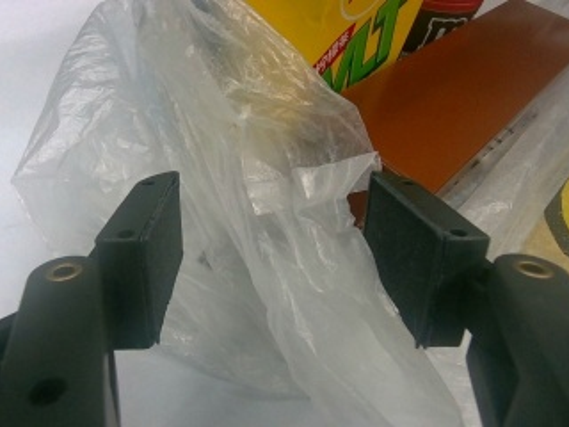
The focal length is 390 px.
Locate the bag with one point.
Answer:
(246, 134)

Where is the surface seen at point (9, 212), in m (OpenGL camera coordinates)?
(-0.111, 0.000, -0.146)

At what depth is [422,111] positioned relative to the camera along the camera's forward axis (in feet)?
0.472

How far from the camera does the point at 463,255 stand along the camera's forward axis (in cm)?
7.1

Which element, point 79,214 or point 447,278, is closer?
point 447,278

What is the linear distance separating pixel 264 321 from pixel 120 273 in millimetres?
80

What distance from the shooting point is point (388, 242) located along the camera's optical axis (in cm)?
8.9

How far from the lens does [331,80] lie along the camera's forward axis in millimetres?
141

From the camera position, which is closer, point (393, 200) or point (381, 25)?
point (393, 200)

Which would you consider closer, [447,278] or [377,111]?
[447,278]

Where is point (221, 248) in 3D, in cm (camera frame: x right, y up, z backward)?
(-2.4, -1.3, -14.2)

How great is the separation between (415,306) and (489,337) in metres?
0.016

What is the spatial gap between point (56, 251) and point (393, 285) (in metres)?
0.119

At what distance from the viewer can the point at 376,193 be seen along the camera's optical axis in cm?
9.3

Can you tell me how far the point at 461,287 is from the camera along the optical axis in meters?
0.074

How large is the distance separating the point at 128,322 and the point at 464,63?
169 millimetres

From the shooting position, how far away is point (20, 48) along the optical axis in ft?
0.702

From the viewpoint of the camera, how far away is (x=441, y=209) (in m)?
0.080
